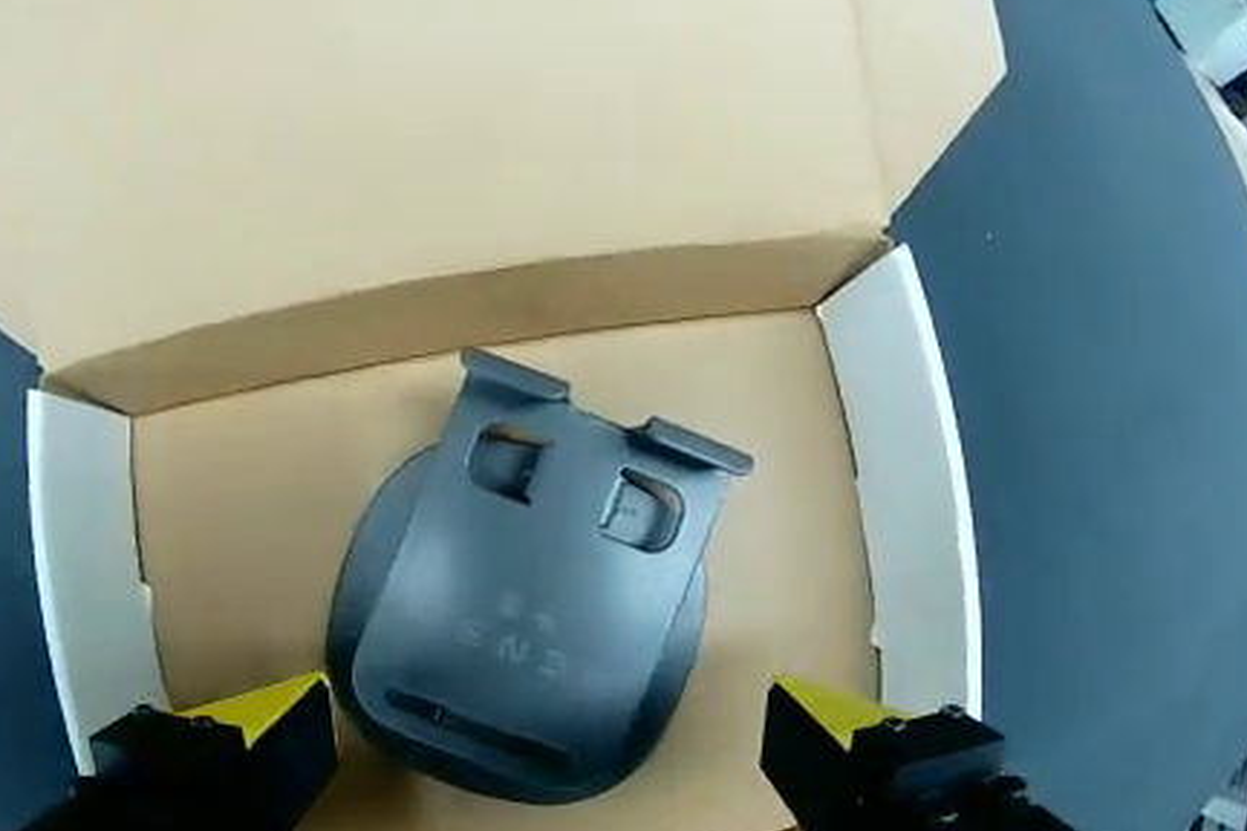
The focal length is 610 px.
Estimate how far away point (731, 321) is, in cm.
14.1
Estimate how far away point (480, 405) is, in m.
0.115
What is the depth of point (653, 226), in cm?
10.2
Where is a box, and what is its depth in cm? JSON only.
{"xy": [564, 137], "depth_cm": 9.0}
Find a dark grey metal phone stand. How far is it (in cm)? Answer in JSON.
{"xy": [521, 587], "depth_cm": 11.4}
